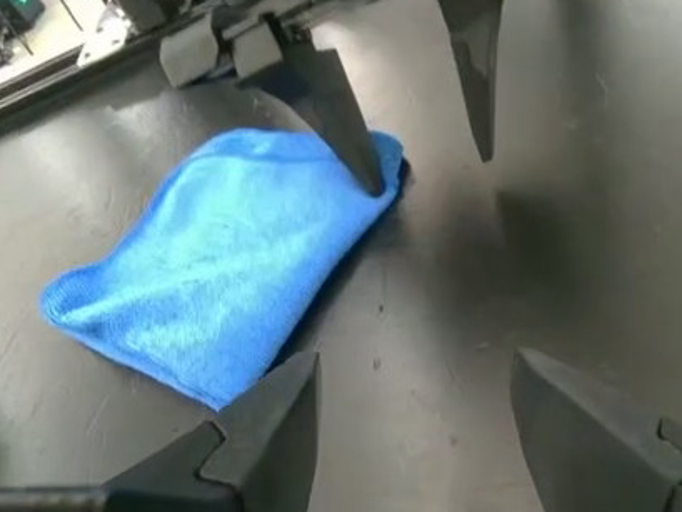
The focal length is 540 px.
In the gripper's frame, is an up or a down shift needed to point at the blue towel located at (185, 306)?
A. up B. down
B
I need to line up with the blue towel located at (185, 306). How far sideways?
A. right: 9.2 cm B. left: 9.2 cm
B
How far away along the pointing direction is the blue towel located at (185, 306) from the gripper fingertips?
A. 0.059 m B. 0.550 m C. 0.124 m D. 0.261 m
C
